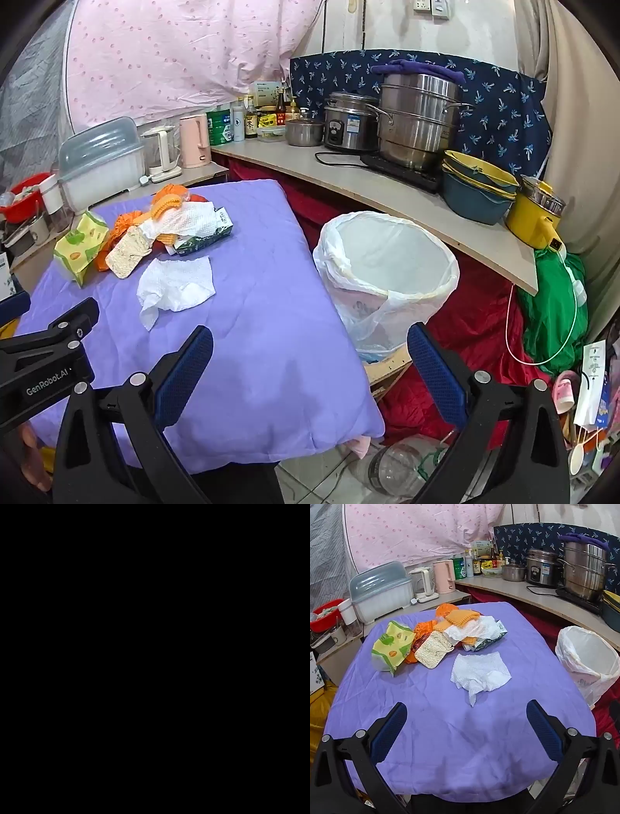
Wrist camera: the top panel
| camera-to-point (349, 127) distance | 83 centimetres. |
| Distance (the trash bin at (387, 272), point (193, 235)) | 44 centimetres. |
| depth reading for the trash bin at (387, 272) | 57 centimetres. |
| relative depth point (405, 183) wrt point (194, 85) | -16 centimetres. |
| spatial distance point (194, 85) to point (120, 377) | 124 centimetres. |
